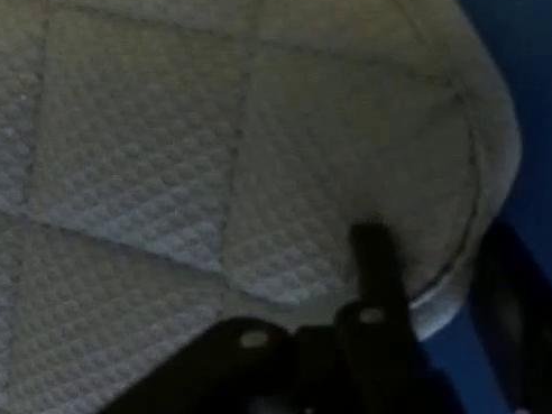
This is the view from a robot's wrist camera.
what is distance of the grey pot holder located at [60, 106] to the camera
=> Looks like 0.188m.
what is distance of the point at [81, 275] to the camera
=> Looks like 0.198m.
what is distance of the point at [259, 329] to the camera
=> Looks like 0.122m.
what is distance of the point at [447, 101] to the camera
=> Looks like 0.161m.
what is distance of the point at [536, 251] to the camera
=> Looks like 0.167m.
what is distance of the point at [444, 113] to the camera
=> Looks like 0.162m.
